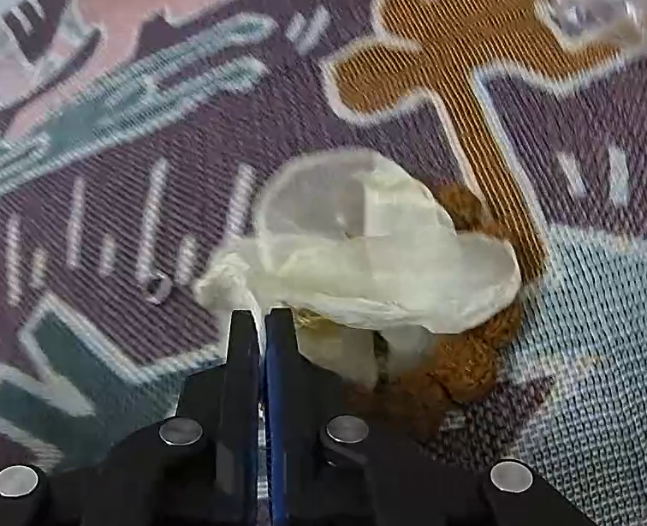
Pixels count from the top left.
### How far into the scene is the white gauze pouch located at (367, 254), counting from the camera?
148 millimeters

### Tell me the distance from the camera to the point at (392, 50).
219 millimeters

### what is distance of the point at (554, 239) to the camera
158 millimeters

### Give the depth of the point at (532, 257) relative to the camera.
158 millimeters

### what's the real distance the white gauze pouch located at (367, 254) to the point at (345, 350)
27 millimeters

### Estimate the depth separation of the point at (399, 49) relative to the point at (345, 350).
74 millimeters

